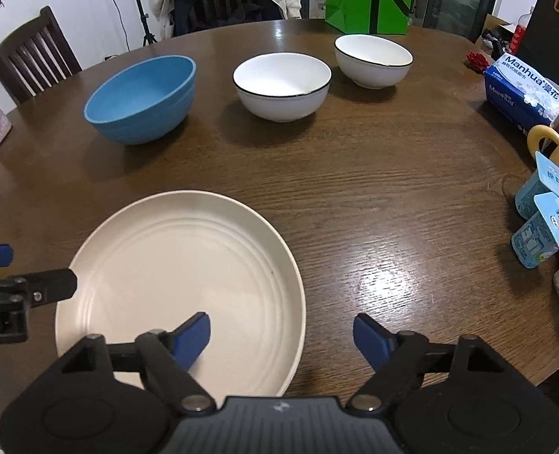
Give me the direct distance from the spot at pixel (263, 91) to the spot at pixel (130, 47). Answer in meters. Round it.
=> 1.60
At which pixel can you see the blue bowl, and how far away, in meters?
=> (141, 100), 0.35 m
Camera distance of the cream plate seen at (180, 264)? Answer in meters. Round it.
=> 0.23
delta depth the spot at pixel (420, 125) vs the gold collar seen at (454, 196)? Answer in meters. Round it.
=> not in view
